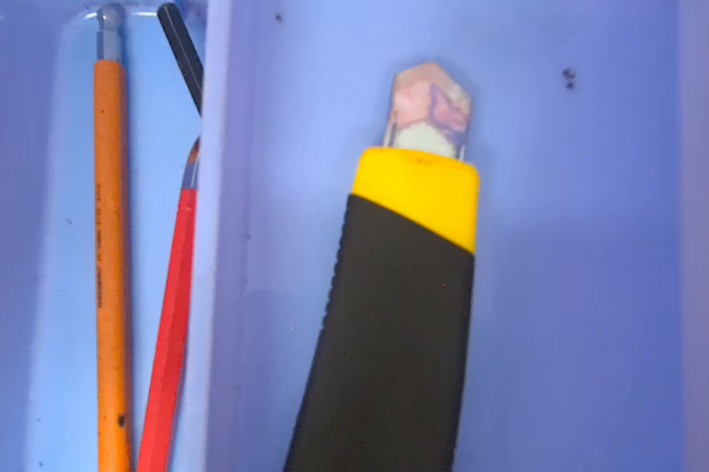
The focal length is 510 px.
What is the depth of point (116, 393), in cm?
18.7
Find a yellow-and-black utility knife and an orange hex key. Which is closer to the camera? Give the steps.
Yellow-and-black utility knife: at (384, 379), depth ≈ 10.7 cm
Orange hex key: at (111, 300), depth ≈ 18.9 cm
Compare the depths: 10.7 < 18.9
Closer to the camera: yellow-and-black utility knife
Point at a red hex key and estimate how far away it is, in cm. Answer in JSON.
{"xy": [166, 363], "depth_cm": 18.8}
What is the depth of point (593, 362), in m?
0.12
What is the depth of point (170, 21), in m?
0.18
